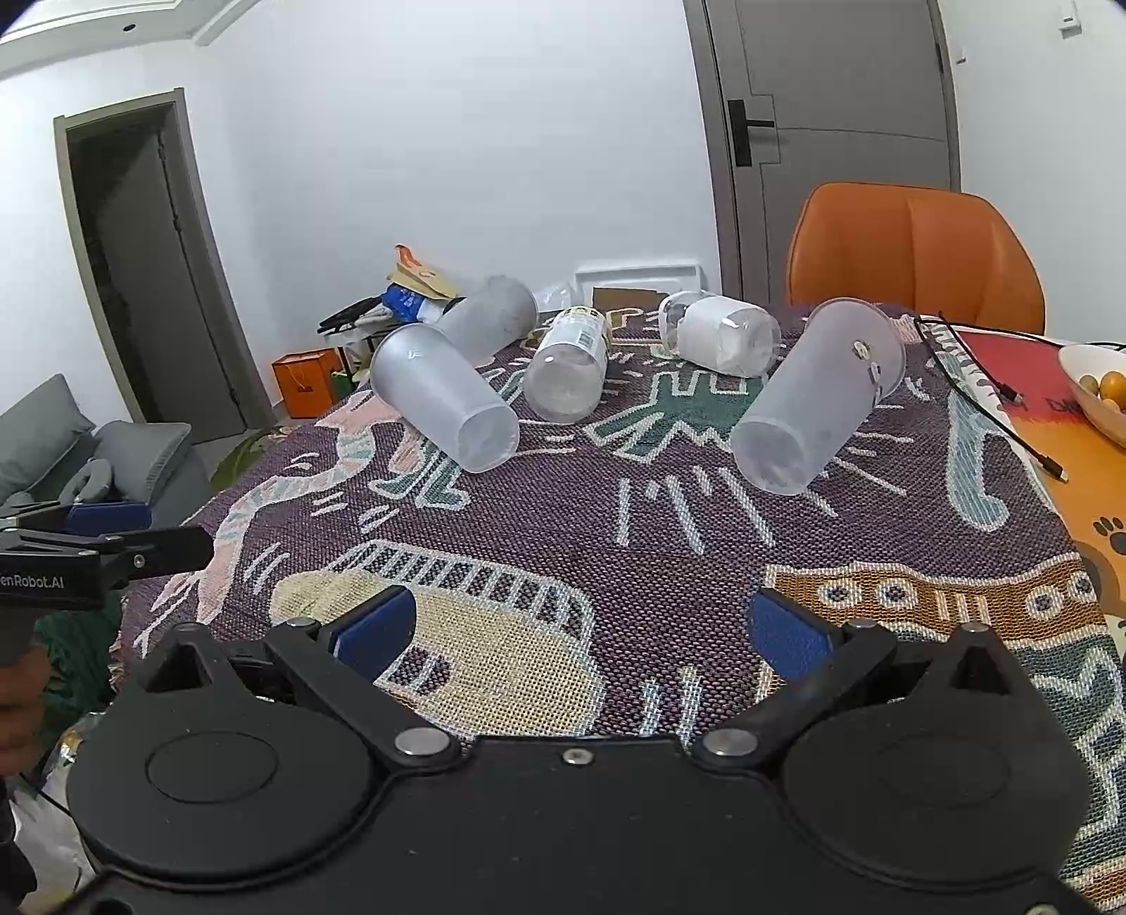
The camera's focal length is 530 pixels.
Suppose the picture is spun 180°: on which side of the labelled bottle located at (564, 376) does the cup land, right or left?
A: left
B: right
A
If the cup rolls and bumps the labelled bottle located at (564, 376), does the labelled bottle located at (564, 376) get pushed right or left as the camera sees it?
A: right
B: left
B
